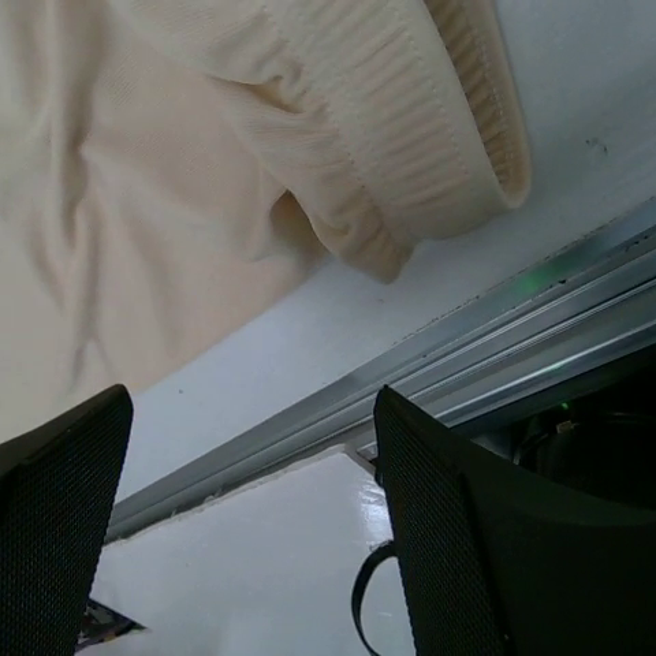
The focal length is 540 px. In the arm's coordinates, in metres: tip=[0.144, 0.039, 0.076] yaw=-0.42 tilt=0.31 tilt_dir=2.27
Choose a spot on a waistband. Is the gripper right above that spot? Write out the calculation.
Waistband: at (410, 123)
Where the gripper would land: (309, 256)
Offset right in the image ≈ 0.028 m
Offset up in the image ≈ 0.066 m
Image right, in the arm's axes = (cos(yaw), sin(yaw)) = (cos(-0.42), sin(-0.42)) = (0.913, -0.408)
Image up, in the arm's axes = (-sin(yaw), cos(yaw)) = (0.408, 0.913)
Move = offset right × image right + offset up × image up = 0.028 × (0.913, -0.408) + 0.066 × (0.408, 0.913) = (0.052, 0.049) m
New position = tip + move = (0.144, 0.039) + (0.052, 0.049) = (0.196, 0.088) m
Length of the move = √(0.052² + 0.049²) = 0.071 m
Lined up (within 0.02 m)? 0.071 ≥ 0.02, so no
